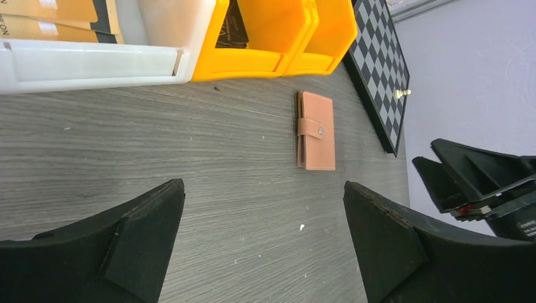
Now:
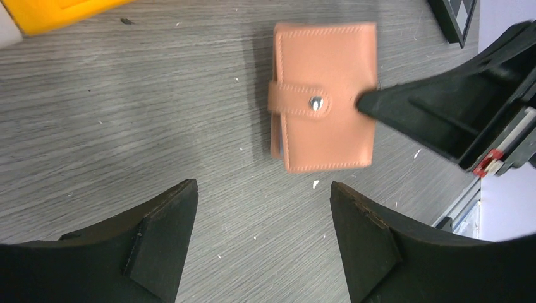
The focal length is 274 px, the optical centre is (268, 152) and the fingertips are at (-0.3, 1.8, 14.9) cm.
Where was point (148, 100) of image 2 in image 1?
[216, 134]
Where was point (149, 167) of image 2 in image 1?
[209, 176]
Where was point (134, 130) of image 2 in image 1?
[206, 149]
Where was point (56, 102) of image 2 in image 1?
[175, 120]
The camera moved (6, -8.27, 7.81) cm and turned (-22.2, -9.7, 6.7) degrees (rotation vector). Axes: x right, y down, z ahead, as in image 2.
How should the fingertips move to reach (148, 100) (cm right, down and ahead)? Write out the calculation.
Match in image 1: (216, 134)
Lens distortion: small
With the camera's turn undone = (216, 134) rotated by (22.2, 9.7, -6.7) degrees = (252, 24)
Parallax in x = 252 − 148 = 104 px
Pixels from centre = 252 − 268 = -16 px
Depth = (focal length × move right − pixels from centre × move ahead) / parallax = (274 × 6 − (-16) × 7.81) / 104 = (1644 − (-124.96)) / 104 = 1768.96 / 104 = 17.0 cm
Right of the camera = (x − centre x) × depth / focal length = (148 − 268) × 17.0 / 274 = -7.4 cm
Down from the camera = (y − centre y) × depth / focal length = (100 − 152) × 17.0 / 274 = -3.2 cm
Offset = (right, down, depth) − fingertips = (-7.4, -3.2, 17.0) − (-0.3, 1.8, 14.9) = (-7.1, -5.0, 2.1) cm
If I closed now, would that point be between the fingertips? no
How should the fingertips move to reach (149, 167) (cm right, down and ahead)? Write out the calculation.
Match in image 1: (209, 176)
Lens distortion: small
With the camera's turn undone = (209, 176) rotated by (22.2, 9.7, -6.7) degrees = (252, 72)
Parallax in x = 252 − 149 = 103 px
Pixels from centre = 252 − 268 = -16 px
Depth = (focal length × move right − pixels from centre × move ahead) / parallax = (274 × 6 − (-16) × 7.81) / 103 = (1644 − (-124.96)) / 103 = 1768.96 / 103 = 17.2 cm
Right of the camera = (x − centre x) × depth / focal length = (149 − 268) × 17.2 / 274 = -7.5 cm
Down from the camera = (y − centre y) × depth / focal length = (167 − 152) × 17.2 / 274 = 0.9 cm
Offset = (right, down, depth) − fingertips = (-7.5, 0.9, 17.2) − (-0.3, 1.8, 14.9) = (-7.2, -0.9, 2.3) cm
If I closed now, would that point be between the fingertips? no
